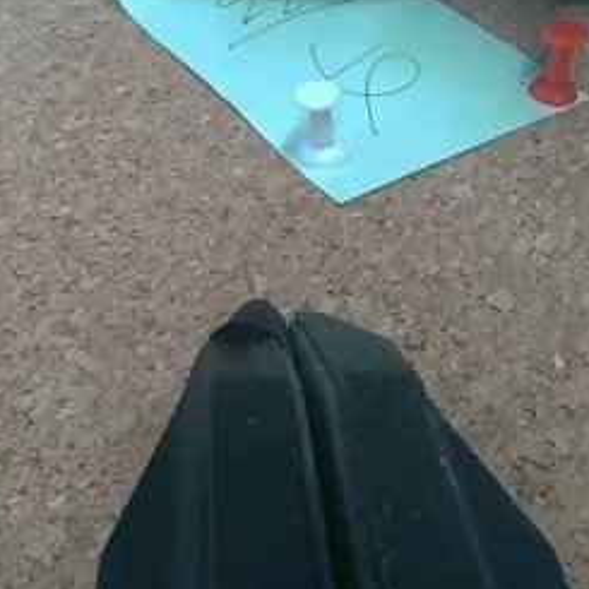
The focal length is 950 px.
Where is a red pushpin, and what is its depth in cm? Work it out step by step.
Pixel: (554, 87)
Endpoints: (549, 105), (574, 22)
Size in pixels = √((574 − 549)² + (105 − 22)²) = 87 px
True size ≈ 1.3 cm
Depth = focal length × true size / size in pixels = 950 × 1.3 / 87 = 14.2 cm
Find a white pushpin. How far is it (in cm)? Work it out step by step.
Pixel: (318, 97)
Endpoints: (320, 80), (320, 167)
Size in pixels = 167 − 80 = 87 px
True size ≈ 1.3 cm
Depth = focal length × true size / size in pixels = 950 × 1.3 / 87 = 14.2 cm
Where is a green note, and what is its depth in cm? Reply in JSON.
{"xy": [431, 85], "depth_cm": 15.6}
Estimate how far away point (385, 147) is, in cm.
14.4
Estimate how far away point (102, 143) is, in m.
0.148
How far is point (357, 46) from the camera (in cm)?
16.5
